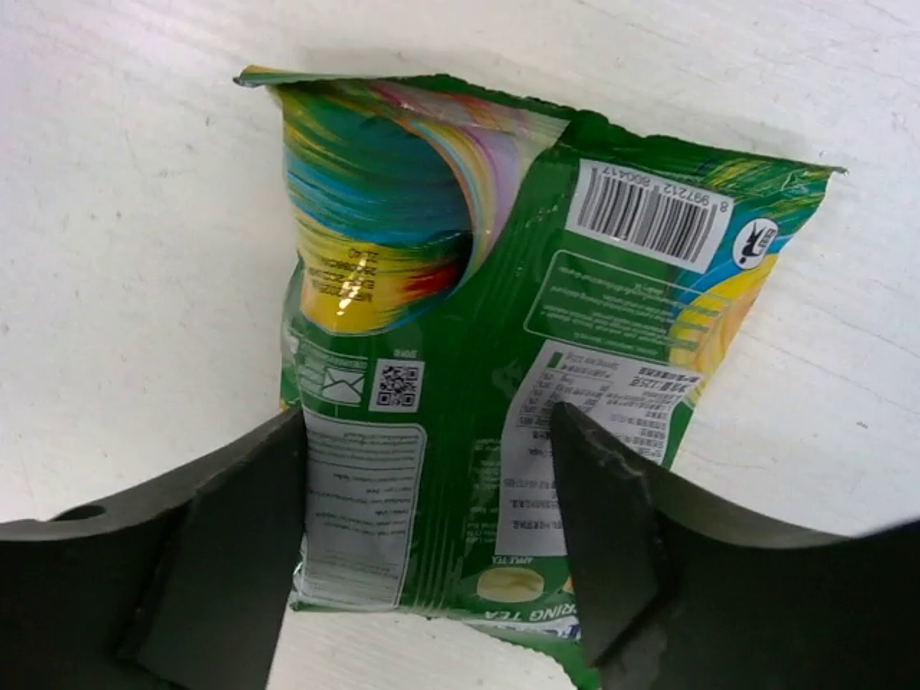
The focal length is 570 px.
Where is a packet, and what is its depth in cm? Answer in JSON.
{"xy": [512, 255], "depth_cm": 11.7}
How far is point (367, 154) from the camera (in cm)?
11.2
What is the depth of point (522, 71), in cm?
14.1
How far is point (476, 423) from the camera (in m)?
0.128
